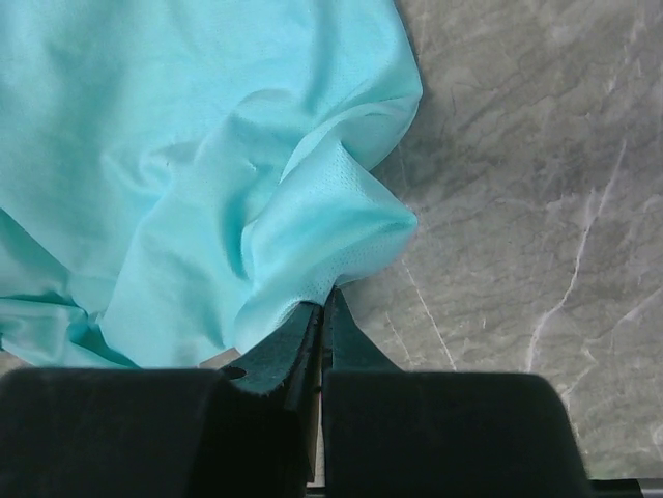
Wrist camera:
How far away does the shirt at pixel (156, 156) sit from the point where this was shot, in inches? Roughly is fine. Leave out the unit.
9
What's the depth of the spot at pixel (626, 241) in this frame, in inches? Roughly is fine. Leave out the unit.
7
Determine whether the spot at pixel (348, 51) is positioned at a distance of less than 14 inches from the camera. True or false?
true
Which has the larger distance to the camera, the spot at pixel (279, 22) or the spot at pixel (514, 325)?
spot at pixel (514, 325)
